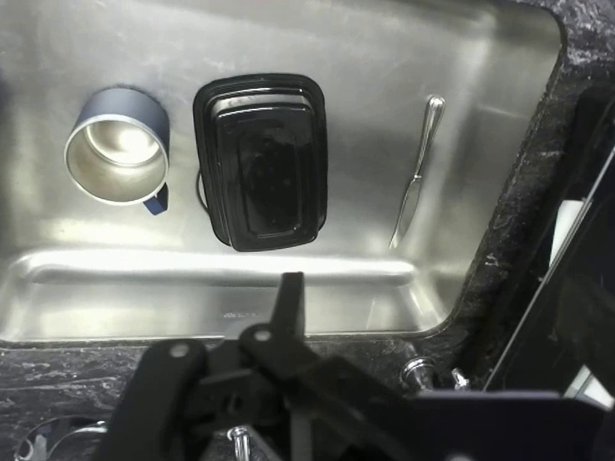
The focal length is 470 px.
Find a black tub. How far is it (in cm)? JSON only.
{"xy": [268, 173], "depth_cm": 52.7}
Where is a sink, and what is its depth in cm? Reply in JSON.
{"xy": [367, 161], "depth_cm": 60.5}
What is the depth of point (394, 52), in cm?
53.2
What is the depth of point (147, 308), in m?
0.58
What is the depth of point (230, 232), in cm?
57.4
